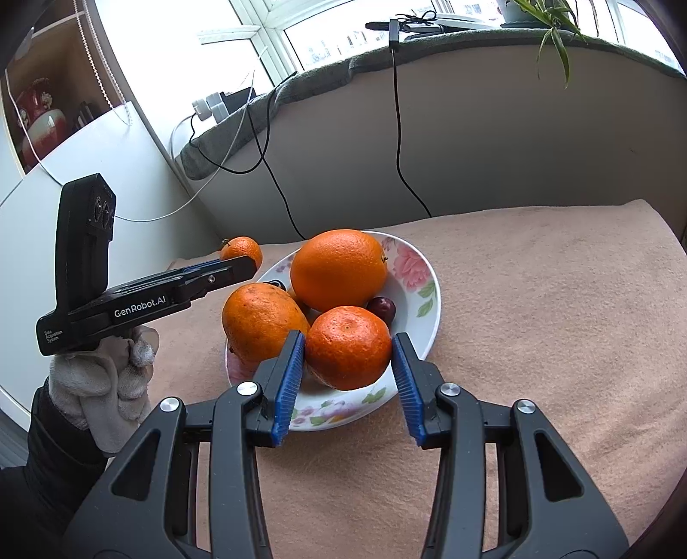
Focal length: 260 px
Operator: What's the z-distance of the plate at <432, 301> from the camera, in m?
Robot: 0.162 m
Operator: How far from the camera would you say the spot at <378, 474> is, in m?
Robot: 0.120 m
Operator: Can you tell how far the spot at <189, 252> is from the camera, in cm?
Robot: 54.2 cm
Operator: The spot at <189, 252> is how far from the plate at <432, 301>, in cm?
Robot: 57.0 cm
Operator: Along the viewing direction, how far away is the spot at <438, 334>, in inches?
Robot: 6.9 in
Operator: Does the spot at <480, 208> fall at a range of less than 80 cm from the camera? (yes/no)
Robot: yes
